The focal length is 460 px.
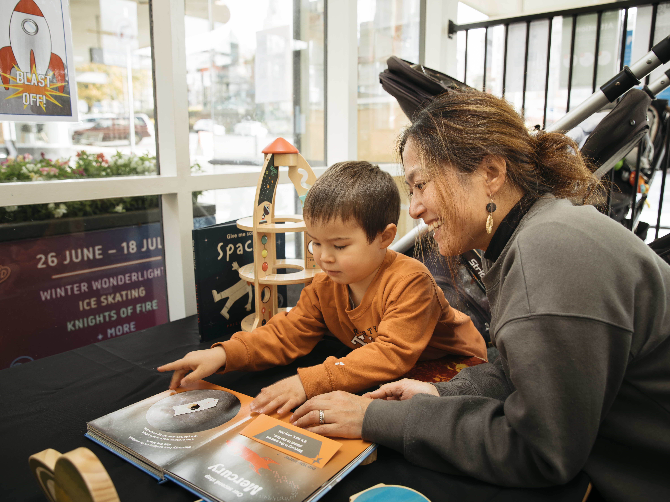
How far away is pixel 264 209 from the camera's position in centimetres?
129

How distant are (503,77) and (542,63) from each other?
0.22m

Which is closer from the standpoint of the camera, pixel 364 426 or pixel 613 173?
pixel 364 426

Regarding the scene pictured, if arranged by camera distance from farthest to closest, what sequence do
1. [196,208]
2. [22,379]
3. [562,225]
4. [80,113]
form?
[196,208] > [80,113] > [22,379] > [562,225]

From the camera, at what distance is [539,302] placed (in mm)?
615

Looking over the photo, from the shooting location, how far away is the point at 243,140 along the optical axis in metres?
2.08

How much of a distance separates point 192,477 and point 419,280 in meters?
0.61

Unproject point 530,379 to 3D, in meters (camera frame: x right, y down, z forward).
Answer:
(0.26, 0.17, 0.61)

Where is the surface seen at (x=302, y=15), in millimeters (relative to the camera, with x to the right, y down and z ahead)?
(-158, -1156, 2245)

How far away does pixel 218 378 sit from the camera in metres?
1.04

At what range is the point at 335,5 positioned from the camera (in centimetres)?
219

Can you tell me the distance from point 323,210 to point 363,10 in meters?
1.88

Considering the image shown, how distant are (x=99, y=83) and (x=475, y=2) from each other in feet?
8.70

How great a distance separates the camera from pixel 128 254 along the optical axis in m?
1.63

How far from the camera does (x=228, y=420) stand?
80 cm

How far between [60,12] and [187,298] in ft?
3.04

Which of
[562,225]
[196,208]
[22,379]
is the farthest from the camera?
[196,208]

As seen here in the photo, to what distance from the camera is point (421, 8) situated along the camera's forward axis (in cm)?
279

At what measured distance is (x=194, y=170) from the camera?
5.94 ft

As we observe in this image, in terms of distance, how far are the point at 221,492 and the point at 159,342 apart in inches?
29.1

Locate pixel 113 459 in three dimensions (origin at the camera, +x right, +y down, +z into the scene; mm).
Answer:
(-349, 329, 731)

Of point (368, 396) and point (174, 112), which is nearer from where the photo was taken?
point (368, 396)

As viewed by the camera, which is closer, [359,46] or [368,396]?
[368,396]
